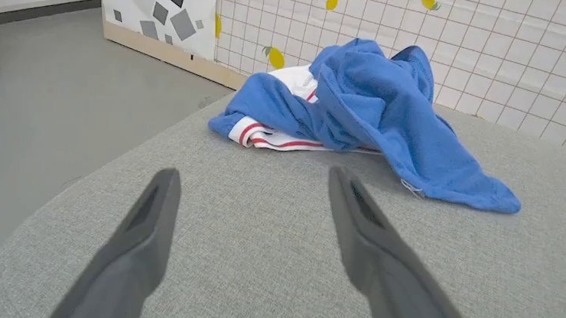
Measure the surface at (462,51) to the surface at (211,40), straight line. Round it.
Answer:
Looks like 74 centimetres.
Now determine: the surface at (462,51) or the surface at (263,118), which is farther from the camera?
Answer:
Looks like the surface at (462,51).
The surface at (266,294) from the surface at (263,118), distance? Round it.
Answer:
They're about 17 centimetres apart.
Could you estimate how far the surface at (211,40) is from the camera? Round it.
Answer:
123 centimetres from the camera.
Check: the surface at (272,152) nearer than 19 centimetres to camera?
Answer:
No.
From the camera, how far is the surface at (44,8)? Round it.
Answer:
156 centimetres.
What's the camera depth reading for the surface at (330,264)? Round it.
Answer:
25 centimetres from the camera.
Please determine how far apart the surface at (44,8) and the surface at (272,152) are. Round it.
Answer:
Straight line: 175 centimetres.
